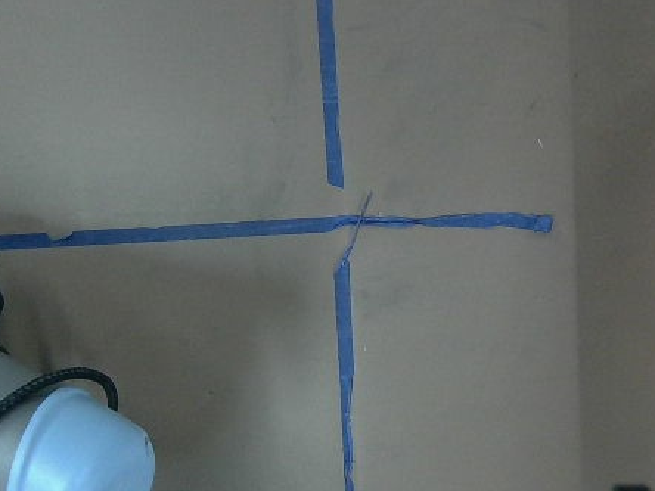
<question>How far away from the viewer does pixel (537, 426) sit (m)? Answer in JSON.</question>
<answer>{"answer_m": 0.448}</answer>
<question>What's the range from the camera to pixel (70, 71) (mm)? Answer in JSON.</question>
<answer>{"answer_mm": 433}</answer>
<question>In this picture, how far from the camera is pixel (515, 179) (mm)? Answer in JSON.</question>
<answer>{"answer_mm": 426}</answer>
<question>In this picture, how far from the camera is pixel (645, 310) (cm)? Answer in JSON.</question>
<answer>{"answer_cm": 43.3}</answer>
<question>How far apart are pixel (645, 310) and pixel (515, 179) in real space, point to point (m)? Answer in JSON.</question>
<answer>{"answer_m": 0.120}</answer>
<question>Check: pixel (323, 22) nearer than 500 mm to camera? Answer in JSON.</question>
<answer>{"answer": true}</answer>
